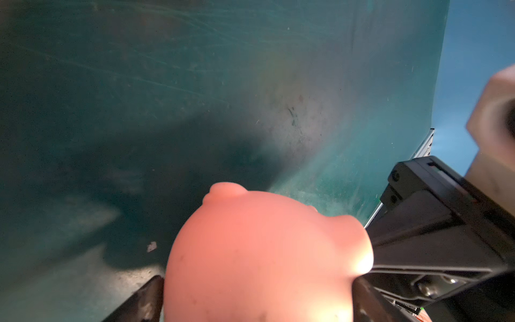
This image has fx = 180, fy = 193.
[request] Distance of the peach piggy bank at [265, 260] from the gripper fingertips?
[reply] About 1.0 inches from the peach piggy bank at [265, 260].
